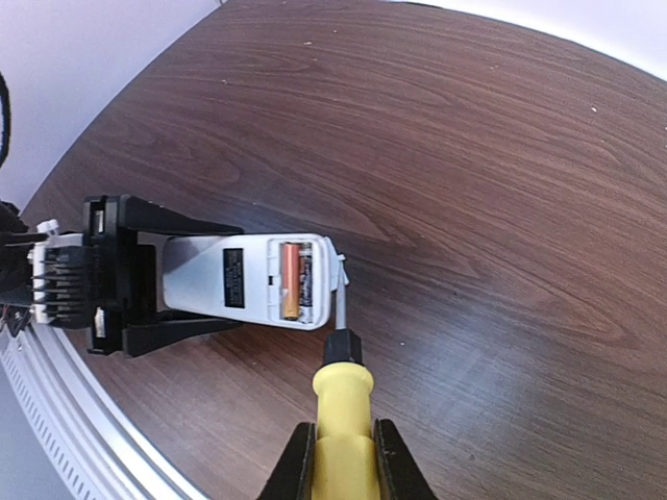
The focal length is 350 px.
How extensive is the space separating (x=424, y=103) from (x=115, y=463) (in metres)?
0.50

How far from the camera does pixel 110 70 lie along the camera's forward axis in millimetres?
545

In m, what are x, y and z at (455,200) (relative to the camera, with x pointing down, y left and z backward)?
(-0.043, -0.107, -0.308)

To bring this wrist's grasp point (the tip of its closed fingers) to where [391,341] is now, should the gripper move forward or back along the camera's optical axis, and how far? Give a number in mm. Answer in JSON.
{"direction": "forward", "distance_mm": 171}

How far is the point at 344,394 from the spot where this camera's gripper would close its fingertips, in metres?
0.01

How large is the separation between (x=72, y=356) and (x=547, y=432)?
471 millimetres

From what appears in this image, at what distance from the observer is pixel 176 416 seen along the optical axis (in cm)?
26.4

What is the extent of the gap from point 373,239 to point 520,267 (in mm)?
129

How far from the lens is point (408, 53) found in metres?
0.42

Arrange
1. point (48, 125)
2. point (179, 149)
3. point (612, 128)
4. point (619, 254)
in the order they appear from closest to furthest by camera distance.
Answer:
point (619, 254) → point (612, 128) → point (179, 149) → point (48, 125)

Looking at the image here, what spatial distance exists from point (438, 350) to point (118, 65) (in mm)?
749

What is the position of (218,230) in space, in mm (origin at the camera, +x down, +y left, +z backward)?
(-11, 75, -212)

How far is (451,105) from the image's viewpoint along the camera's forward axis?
0.36m

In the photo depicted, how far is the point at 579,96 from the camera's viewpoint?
0.34 metres

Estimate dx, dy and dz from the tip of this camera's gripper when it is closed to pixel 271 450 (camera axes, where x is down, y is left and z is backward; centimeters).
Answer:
(10.2, 5.3, -14.7)

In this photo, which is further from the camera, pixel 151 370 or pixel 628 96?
pixel 628 96

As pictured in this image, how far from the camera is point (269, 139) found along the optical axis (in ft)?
1.28

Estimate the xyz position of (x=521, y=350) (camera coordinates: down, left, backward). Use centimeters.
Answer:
(7.8, -14.0, -23.8)

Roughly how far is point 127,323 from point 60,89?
590mm

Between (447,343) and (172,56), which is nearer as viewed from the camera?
(447,343)

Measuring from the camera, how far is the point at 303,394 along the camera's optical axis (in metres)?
0.26

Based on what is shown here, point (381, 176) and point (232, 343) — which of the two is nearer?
point (232, 343)

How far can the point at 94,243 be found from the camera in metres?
0.18

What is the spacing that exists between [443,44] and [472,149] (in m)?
0.21

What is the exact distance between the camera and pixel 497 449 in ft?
0.69

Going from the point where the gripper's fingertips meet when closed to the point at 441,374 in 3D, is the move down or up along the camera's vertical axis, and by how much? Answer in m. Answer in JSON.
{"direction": "down", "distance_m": 0.039}

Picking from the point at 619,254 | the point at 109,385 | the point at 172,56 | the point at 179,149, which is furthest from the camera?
the point at 172,56
